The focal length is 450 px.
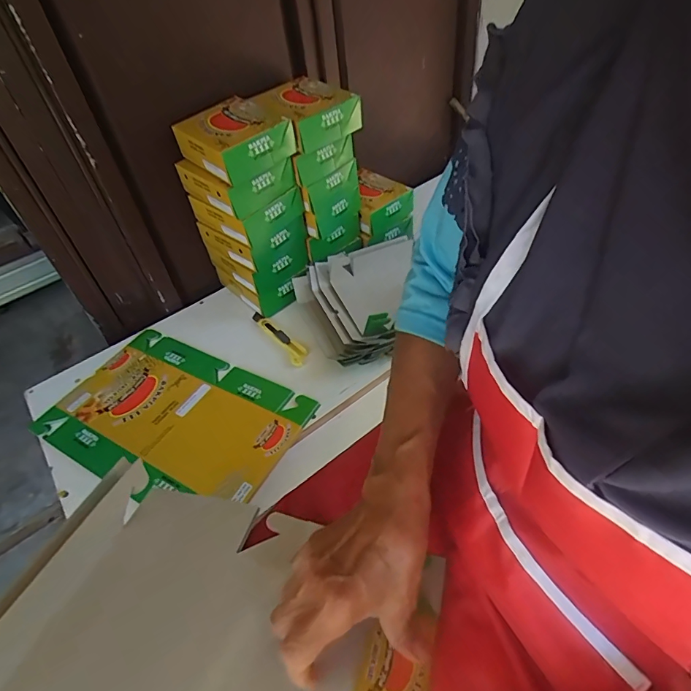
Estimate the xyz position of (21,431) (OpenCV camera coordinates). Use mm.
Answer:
(-865, 229, 1195)

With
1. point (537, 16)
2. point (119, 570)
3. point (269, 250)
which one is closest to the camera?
point (537, 16)

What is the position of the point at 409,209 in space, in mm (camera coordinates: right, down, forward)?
(133, -284, 932)

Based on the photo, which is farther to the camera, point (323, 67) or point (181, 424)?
point (323, 67)

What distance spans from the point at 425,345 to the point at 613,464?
20.7cm

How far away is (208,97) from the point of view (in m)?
0.748

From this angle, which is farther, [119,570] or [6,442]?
[6,442]

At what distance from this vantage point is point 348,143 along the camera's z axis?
2.510ft

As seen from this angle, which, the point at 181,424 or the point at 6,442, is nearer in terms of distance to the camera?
the point at 181,424

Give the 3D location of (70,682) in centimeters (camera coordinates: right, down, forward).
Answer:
(-22.6, 27.8, 36.8)

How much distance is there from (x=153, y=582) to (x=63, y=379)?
0.495m

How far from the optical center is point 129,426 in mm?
703

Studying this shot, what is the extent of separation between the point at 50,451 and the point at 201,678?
0.416 meters

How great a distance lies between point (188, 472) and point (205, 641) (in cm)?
21.6

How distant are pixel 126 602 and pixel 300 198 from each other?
61.3cm

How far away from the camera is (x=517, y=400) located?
0.781 feet

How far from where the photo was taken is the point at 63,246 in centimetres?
80.2

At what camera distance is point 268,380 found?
0.738 m

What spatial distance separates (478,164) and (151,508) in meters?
0.431

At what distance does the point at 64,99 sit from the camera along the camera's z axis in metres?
0.613

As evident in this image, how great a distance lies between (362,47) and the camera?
0.857 meters

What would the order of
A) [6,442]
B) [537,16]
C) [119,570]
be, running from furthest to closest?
[6,442], [119,570], [537,16]

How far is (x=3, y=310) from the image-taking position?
157.2cm
